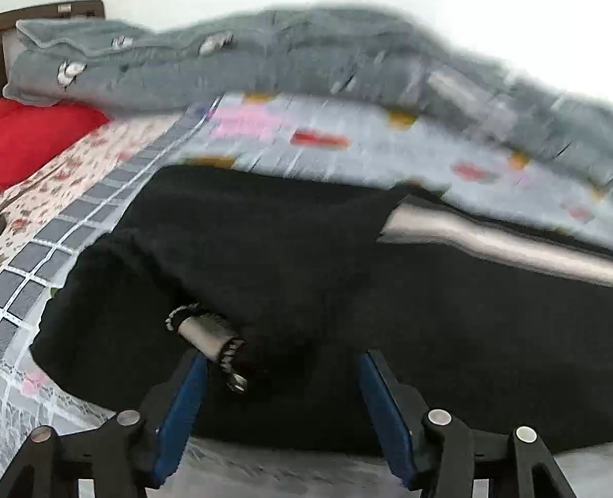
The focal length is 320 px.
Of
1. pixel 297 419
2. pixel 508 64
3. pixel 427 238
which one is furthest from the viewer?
pixel 508 64

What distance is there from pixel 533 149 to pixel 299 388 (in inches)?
23.96

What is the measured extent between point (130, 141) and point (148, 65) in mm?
194

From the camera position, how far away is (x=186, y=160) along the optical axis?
13.34 inches

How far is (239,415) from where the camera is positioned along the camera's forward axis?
0.413ft

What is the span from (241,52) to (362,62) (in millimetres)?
222

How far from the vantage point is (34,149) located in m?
0.338

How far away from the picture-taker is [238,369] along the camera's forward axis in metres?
0.130

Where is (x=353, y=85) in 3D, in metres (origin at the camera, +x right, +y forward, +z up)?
(0.088, 0.501, 0.290)

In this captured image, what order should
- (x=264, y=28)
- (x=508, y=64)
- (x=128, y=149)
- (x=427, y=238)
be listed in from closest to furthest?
(x=427, y=238)
(x=128, y=149)
(x=264, y=28)
(x=508, y=64)

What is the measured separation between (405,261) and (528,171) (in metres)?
0.465

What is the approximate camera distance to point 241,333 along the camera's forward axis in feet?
0.445

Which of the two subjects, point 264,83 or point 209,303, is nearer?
point 209,303

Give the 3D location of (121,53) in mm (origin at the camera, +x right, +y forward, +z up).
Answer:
(-339, 442, 387)

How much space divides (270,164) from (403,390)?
295 millimetres

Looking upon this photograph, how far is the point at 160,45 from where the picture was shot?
0.462 m

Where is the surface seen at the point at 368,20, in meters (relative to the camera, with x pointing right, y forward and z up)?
(0.129, 0.488, 0.447)

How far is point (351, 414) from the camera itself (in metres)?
0.128

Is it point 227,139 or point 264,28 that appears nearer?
point 227,139

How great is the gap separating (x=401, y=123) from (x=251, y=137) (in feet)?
0.851

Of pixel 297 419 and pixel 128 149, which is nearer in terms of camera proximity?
pixel 297 419

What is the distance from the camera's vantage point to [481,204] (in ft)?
1.105

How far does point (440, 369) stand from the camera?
0.505 ft
